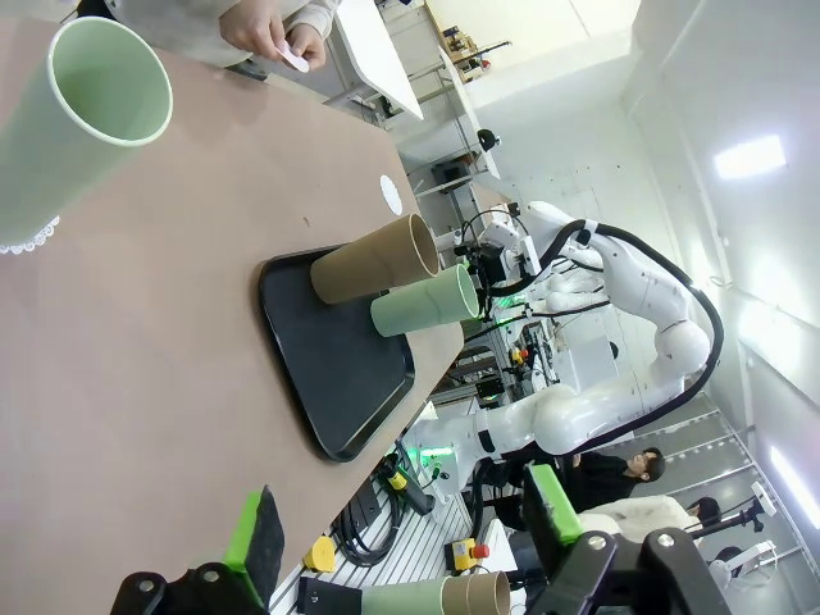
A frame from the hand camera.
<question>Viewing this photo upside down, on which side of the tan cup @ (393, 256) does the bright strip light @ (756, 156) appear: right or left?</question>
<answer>left</answer>
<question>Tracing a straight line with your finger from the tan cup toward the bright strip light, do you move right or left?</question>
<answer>right</answer>
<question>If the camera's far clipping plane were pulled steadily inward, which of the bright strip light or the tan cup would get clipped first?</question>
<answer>the bright strip light</answer>
